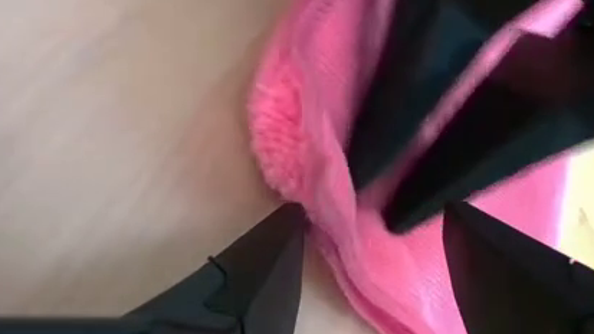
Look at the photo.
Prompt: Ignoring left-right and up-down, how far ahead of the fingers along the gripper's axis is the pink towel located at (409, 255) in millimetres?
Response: To be level with the pink towel, the gripper must still advance 17mm.

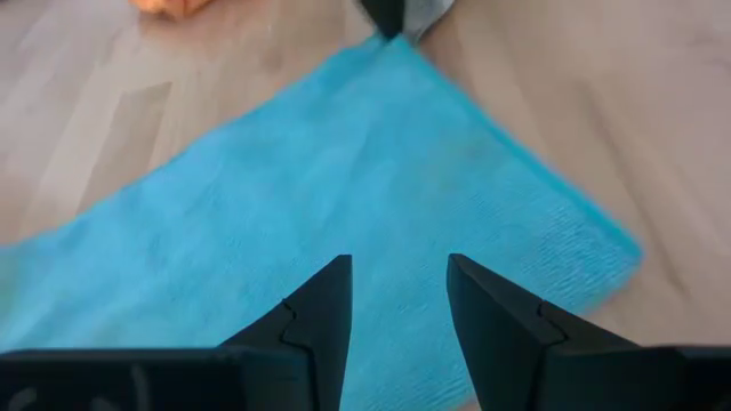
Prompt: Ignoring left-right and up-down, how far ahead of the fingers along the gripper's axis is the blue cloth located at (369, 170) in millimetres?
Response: To be level with the blue cloth, the gripper must still advance 91mm.

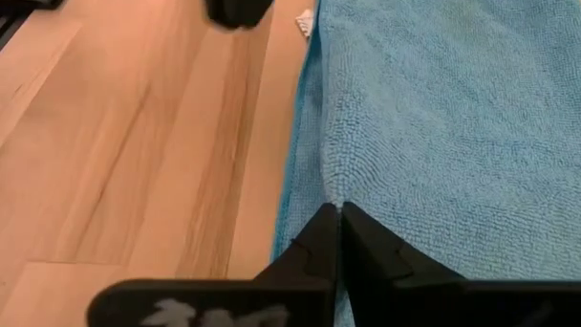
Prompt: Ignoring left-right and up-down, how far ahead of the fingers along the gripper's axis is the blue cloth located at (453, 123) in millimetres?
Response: To be level with the blue cloth, the gripper must still advance 78mm.

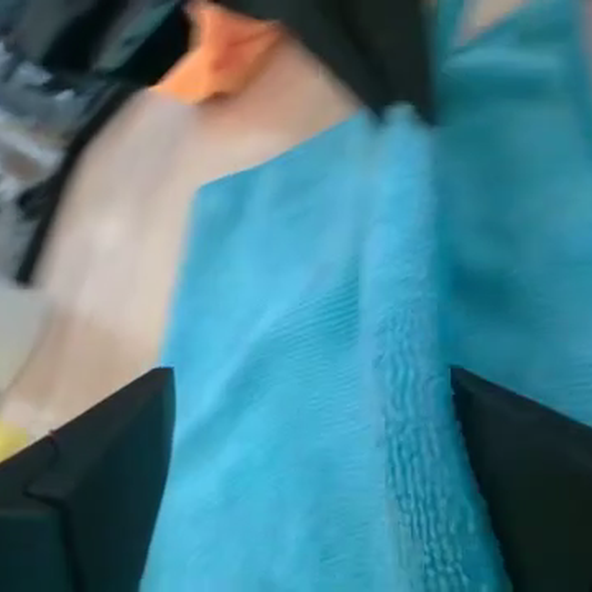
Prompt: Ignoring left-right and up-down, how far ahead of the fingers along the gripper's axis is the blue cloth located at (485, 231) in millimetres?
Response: To be level with the blue cloth located at (485, 231), the gripper must still advance 51mm.

